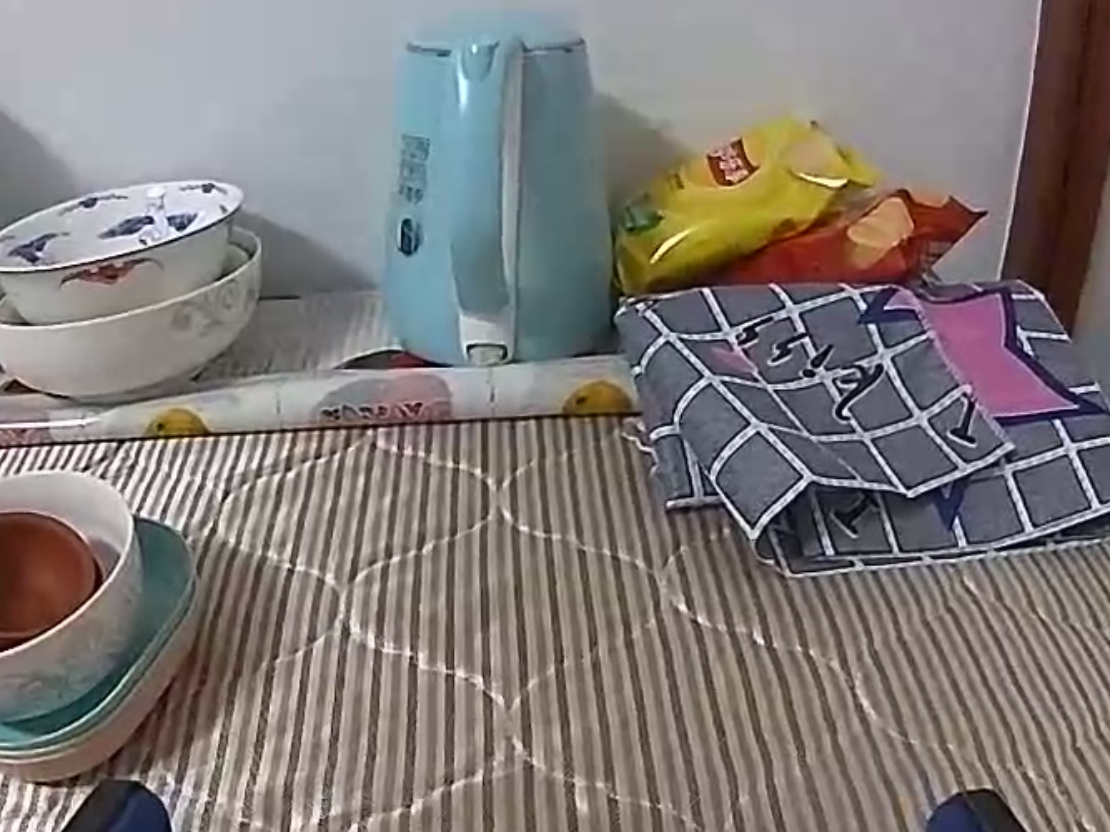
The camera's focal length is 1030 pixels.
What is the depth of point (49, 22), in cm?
60.3
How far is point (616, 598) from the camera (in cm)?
47.7
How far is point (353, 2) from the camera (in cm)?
62.6
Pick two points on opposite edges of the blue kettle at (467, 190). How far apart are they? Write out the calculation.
Physical size ~ 12.7 cm
Opposite edges: (393, 190), (604, 190)
Size in pixels = 604 - 393 = 211 px
